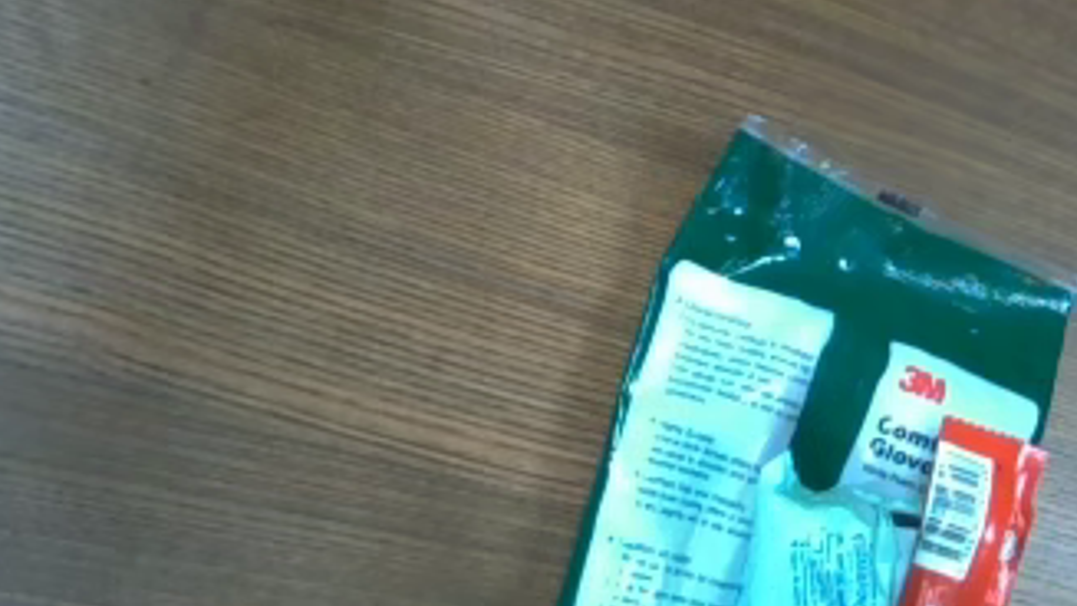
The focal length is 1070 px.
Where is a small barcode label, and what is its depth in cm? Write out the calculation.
Location: (960, 495)
Opposite edges: (943, 576), (967, 453)
Size in pixels = √((967 - 943)² + (576 - 453)²) = 125 px
Real size ≈ 3.2 cm
Depth = focal length × real size / size in pixels = 1070 × 3.2 / 125 = 27.4 cm
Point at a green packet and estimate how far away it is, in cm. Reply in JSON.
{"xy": [841, 327], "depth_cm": 31.3}
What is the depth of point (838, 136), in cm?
33.2
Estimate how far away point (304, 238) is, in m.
0.286
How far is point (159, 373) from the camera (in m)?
0.273
